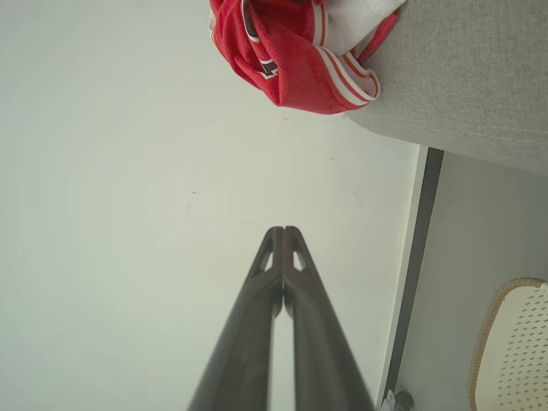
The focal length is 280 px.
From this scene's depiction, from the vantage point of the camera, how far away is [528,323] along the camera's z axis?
364 mm

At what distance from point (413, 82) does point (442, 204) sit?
21.24 inches

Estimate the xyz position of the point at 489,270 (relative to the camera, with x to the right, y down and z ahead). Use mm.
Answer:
(439, 131, 520)

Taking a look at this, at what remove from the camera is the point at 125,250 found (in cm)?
68.1

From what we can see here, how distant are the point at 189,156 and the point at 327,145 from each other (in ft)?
0.984

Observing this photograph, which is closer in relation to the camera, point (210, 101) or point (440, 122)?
point (440, 122)

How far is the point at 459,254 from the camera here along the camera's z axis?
60.3 centimetres

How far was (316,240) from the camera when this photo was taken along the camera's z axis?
70.0 cm

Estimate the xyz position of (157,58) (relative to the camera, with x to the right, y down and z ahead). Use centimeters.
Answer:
(-21.5, -27.1, 54.4)

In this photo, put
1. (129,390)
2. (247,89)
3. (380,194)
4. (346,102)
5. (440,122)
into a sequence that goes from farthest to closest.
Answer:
(129,390)
(380,194)
(247,89)
(346,102)
(440,122)

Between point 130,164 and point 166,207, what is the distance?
11.4 cm

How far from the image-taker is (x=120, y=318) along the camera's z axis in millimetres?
750

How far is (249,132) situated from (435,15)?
0.456 m

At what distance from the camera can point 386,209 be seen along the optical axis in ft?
2.244

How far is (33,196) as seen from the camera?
620mm

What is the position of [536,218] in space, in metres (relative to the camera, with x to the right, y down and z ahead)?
(0.438, 0.019, 0.421)

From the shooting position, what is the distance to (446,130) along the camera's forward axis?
8.49 inches

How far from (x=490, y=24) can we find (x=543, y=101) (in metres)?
0.049

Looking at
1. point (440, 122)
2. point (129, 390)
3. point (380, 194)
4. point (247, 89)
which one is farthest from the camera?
point (129, 390)

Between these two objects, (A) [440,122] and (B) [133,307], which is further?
(B) [133,307]

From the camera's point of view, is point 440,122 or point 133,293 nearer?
point 440,122

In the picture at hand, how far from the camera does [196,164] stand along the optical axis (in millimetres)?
619

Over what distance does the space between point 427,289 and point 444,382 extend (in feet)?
0.800
